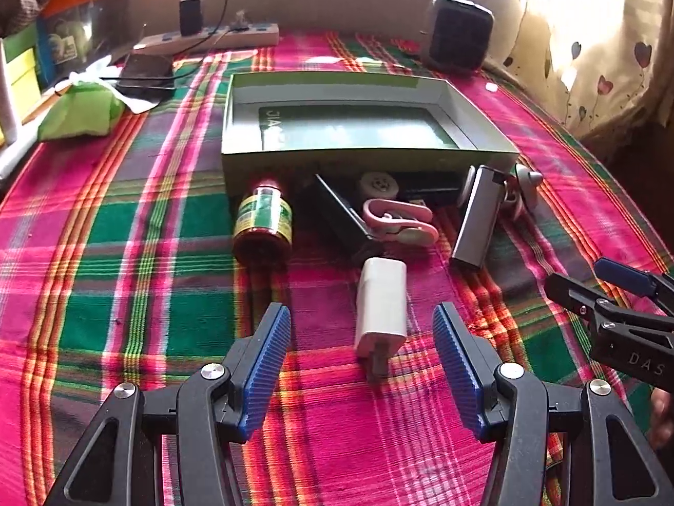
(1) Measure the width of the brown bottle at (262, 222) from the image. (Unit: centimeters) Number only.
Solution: 3.1
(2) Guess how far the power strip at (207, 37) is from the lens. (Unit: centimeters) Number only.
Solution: 39.7
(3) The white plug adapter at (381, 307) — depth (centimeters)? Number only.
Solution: 13.4
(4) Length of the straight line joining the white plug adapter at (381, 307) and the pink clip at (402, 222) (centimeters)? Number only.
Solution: 7.1
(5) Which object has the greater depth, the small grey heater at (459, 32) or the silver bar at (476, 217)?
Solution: small grey heater
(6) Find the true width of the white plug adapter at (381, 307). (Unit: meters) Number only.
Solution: 0.022
